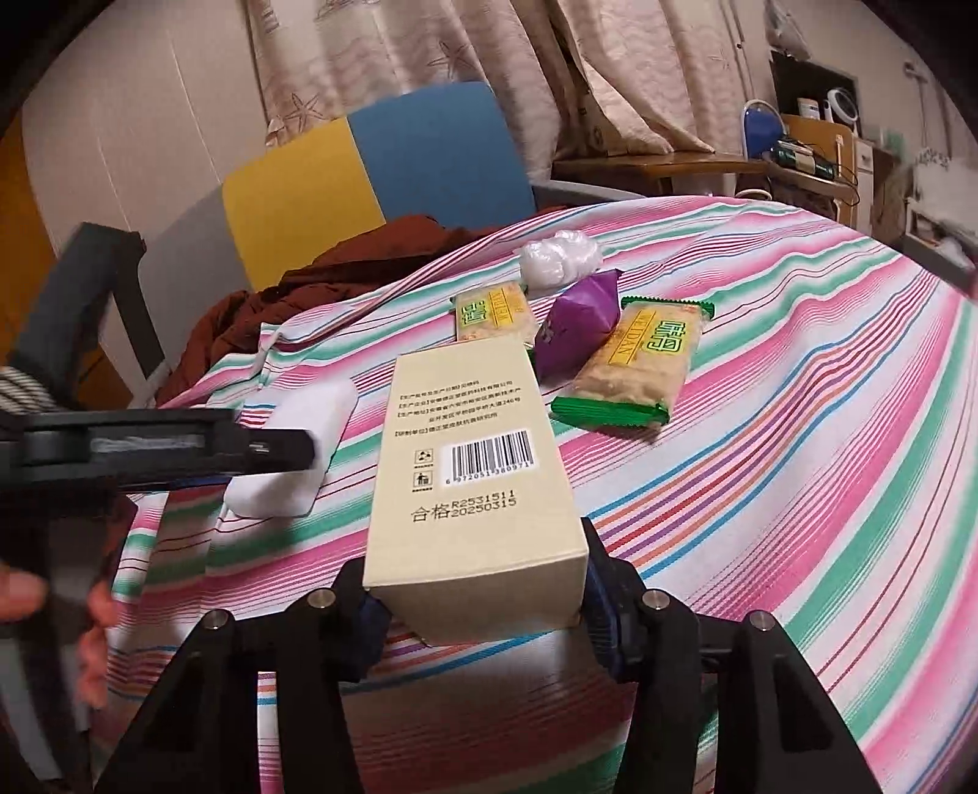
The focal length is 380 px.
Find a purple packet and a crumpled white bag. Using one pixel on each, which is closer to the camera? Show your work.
Purple packet: pixel (578, 324), depth: about 17.6 cm
Crumpled white bag: pixel (560, 257), depth: about 26.2 cm
Compare the depths: 17.6 < 26.2
Answer: purple packet
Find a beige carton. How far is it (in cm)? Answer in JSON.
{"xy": [471, 452], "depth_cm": 10.2}
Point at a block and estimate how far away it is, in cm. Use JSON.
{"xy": [328, 415], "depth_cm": 20.2}
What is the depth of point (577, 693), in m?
0.086
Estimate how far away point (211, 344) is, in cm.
47.4
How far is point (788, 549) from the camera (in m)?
0.092
